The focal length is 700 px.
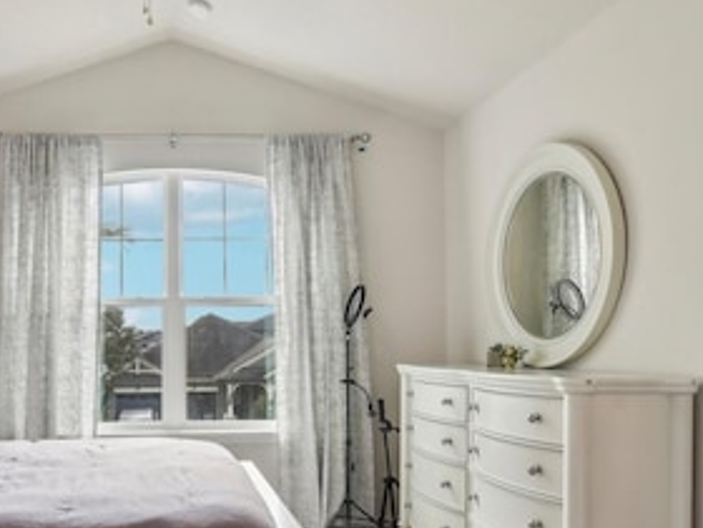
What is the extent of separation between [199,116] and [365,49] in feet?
3.51

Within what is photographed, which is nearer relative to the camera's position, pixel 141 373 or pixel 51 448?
pixel 51 448

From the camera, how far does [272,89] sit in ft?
14.5

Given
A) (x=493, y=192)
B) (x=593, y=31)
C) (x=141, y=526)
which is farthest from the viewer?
(x=493, y=192)

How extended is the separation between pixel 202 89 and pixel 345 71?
86cm

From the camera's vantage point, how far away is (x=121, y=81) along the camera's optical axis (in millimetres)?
4181

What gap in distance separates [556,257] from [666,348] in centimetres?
77

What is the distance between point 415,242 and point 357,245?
0.38m

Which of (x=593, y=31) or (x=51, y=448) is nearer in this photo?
(x=51, y=448)

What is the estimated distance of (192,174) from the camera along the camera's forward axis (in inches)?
169

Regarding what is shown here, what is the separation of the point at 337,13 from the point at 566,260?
5.14 ft

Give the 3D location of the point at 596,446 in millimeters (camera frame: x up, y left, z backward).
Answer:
(-620, -777, -2531)

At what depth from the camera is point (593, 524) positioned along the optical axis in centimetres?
251

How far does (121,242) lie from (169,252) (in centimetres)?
30

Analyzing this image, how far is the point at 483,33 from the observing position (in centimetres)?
358

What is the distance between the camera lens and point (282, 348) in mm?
4141

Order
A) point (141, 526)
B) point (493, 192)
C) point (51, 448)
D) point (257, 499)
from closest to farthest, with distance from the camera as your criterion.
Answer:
point (141, 526)
point (257, 499)
point (51, 448)
point (493, 192)

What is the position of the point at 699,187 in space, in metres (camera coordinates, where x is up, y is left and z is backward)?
(0.23, -1.11, -2.74)

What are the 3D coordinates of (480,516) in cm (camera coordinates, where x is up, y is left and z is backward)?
(-105, -51, -300)

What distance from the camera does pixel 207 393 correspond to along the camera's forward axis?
4214 millimetres

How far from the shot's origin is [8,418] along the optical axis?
142 inches

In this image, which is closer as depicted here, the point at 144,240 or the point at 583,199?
the point at 583,199

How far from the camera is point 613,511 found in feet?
8.29
